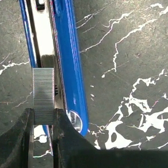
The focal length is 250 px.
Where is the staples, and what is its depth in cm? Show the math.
Location: (43, 96)
Opposite edges: (32, 96), (54, 96)
Apparent size = 54 - 32 = 22 px
Physical size ≈ 1.3 cm
Depth = focal length × physical size / apparent size = 250 × 1.3 / 22 = 14.8 cm
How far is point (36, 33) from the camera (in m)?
0.14
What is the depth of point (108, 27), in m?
0.17
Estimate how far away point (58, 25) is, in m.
0.14
